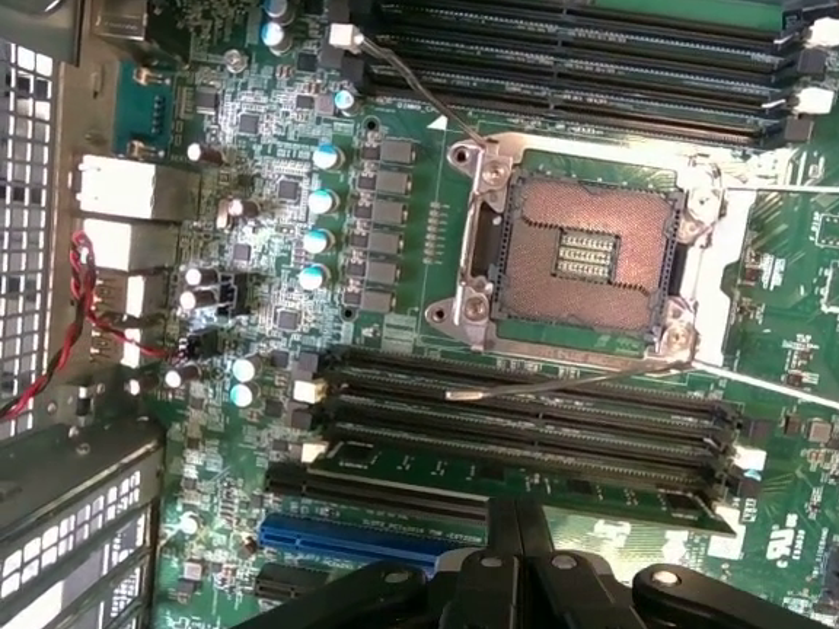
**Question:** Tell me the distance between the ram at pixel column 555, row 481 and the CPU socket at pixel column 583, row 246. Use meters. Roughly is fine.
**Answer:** ~0.08 m

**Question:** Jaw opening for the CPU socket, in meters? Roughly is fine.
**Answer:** ~0.06 m

